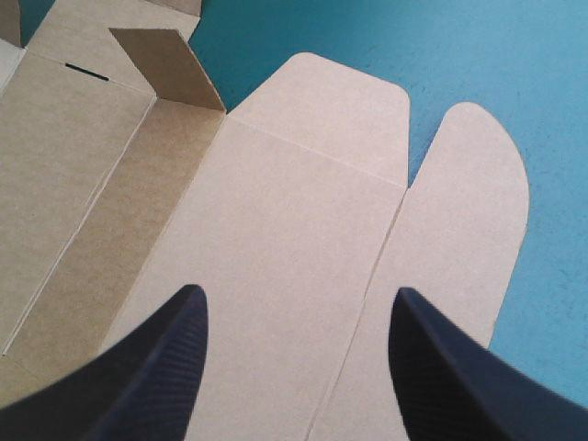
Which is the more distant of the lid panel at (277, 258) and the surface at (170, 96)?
The surface at (170, 96)

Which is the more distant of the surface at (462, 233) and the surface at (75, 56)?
The surface at (75, 56)

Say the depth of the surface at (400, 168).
418 mm

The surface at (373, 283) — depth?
387 mm

